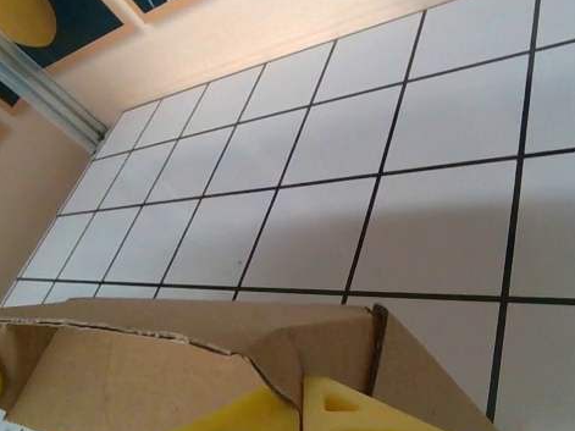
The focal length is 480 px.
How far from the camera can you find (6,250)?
2.325 feet

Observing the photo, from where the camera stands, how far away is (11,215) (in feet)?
2.36

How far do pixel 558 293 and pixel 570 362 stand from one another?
0.119 feet

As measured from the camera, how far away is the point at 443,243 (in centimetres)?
29.9

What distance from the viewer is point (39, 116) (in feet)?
2.52

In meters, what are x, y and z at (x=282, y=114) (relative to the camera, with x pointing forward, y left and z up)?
(0.496, 0.005, 0.103)

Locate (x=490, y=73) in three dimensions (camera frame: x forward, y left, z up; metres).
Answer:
(0.363, -0.152, 0.106)

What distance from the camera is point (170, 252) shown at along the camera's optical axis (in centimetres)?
46.5

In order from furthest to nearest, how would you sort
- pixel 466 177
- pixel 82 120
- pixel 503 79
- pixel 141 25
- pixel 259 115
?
pixel 82 120 → pixel 141 25 → pixel 259 115 → pixel 503 79 → pixel 466 177

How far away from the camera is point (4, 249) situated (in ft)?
2.32

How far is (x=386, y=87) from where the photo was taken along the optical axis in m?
0.42

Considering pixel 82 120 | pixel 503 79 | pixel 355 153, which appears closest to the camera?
pixel 503 79

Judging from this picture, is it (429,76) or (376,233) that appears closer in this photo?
(376,233)

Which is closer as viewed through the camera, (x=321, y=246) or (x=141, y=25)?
(x=321, y=246)

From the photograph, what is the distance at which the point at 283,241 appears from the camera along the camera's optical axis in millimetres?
383

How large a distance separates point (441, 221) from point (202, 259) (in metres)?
0.21

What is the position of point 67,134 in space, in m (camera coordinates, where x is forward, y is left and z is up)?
(0.797, 0.362, 0.132)

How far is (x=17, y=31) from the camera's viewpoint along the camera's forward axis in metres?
0.69

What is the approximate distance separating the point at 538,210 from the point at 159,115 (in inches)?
21.02

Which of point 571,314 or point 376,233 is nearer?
point 571,314

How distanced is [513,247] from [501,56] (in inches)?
6.75

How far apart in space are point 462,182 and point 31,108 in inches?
27.32

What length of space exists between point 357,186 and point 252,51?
28.2cm
